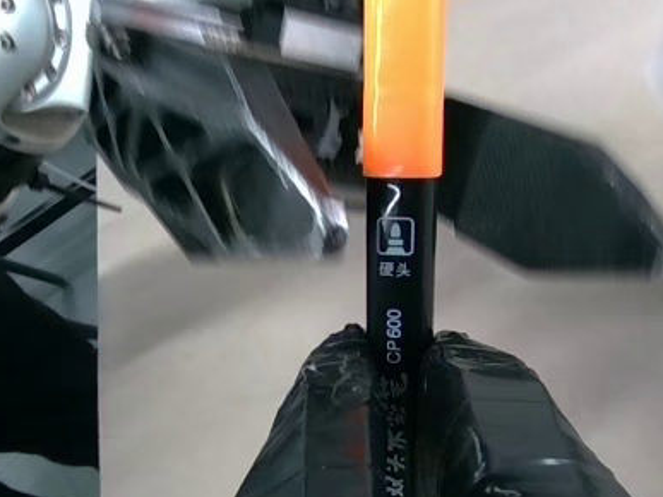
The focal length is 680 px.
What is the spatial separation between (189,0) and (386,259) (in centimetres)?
8.7

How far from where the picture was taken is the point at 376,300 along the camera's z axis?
0.309ft

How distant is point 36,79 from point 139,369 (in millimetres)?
126

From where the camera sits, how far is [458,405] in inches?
2.90

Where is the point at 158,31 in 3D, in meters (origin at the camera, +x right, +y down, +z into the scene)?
(-0.028, -0.034, 0.110)

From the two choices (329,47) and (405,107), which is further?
(329,47)

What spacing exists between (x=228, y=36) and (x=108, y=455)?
18.7cm

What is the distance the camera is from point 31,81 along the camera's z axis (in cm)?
22.3

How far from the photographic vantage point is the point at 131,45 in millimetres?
109

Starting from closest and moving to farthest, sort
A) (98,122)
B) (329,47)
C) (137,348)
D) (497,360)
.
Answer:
(497,360) < (98,122) < (329,47) < (137,348)

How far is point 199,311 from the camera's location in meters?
0.30

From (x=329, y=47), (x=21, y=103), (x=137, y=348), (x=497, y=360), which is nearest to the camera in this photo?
(x=497, y=360)

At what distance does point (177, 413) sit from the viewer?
26.0cm

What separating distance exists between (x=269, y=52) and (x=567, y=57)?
0.21 m

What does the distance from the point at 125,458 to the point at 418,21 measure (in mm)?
218

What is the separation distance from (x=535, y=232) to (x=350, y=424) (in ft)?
0.22

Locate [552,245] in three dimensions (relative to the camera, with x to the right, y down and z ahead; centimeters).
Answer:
(4.0, 0.0, 12.2)

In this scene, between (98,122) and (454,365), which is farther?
(98,122)

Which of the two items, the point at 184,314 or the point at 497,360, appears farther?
the point at 184,314

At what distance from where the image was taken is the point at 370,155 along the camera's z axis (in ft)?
0.30

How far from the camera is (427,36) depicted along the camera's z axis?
92 millimetres

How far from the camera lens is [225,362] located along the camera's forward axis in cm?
26.7

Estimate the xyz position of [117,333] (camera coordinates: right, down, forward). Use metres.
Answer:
(-0.100, 0.040, 0.310)
